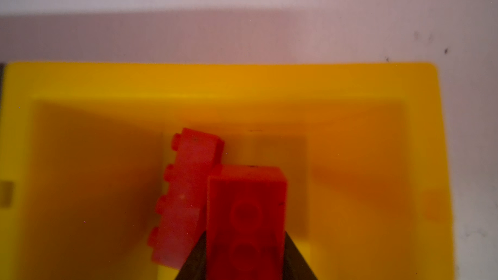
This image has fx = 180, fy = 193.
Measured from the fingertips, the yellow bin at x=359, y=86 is 84mm away.
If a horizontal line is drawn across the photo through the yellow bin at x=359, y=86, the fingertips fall below it.
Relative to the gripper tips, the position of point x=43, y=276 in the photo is lower.
